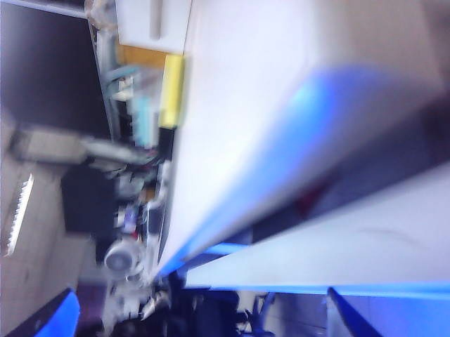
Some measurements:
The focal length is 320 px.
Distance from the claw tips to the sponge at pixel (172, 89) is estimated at 44.8 centimetres.
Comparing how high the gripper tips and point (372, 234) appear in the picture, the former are lower.
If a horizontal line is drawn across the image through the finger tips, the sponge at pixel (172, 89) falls above it.
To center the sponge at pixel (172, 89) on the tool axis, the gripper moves 9.0 centimetres to the left and 7.8 centimetres down.
